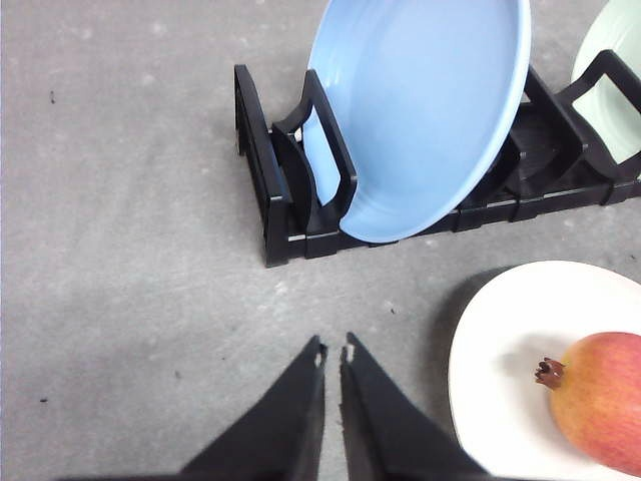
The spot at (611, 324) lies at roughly 339 millimetres from the camera.
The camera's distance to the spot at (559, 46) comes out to 529 millimetres.
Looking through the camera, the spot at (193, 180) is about 358 millimetres away.
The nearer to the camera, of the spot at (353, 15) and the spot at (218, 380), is the spot at (218, 380).
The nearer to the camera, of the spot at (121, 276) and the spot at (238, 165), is the spot at (121, 276).
